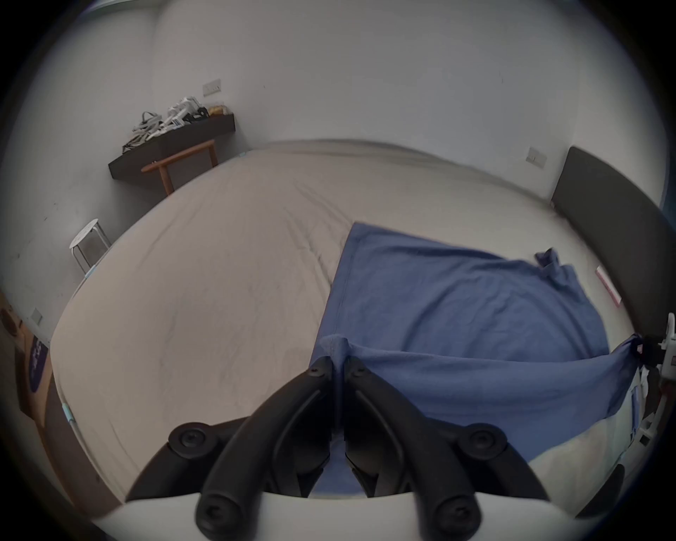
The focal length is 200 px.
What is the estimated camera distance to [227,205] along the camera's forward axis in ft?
1.468

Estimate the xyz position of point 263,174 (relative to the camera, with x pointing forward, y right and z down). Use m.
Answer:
(0.605, -0.256, -0.334)

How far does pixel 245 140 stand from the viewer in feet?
3.604

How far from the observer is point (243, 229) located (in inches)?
14.52

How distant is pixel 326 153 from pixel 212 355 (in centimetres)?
87.1

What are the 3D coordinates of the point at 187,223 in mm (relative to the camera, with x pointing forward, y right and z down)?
(391, -368, -116)

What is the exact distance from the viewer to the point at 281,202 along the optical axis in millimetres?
449

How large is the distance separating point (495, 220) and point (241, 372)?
68.2 centimetres

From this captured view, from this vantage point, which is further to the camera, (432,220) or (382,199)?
(382,199)

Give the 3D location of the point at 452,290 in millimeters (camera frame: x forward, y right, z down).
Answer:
(277, 177, 29)

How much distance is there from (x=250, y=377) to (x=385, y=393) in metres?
0.172

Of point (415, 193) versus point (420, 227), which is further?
point (415, 193)

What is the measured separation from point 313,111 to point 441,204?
969 mm

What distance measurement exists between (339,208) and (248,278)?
9.98 inches

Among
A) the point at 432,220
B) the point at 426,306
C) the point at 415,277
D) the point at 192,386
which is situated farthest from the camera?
the point at 432,220

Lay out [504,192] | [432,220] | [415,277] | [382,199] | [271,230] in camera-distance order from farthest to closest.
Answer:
[504,192], [382,199], [432,220], [271,230], [415,277]

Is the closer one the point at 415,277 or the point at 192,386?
the point at 192,386

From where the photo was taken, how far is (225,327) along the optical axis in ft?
0.727

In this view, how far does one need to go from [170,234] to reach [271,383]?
42.7 cm

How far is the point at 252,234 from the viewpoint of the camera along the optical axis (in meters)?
0.359

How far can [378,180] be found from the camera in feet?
1.874

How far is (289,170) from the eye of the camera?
0.624 meters

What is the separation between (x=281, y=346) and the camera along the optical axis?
0.695 ft
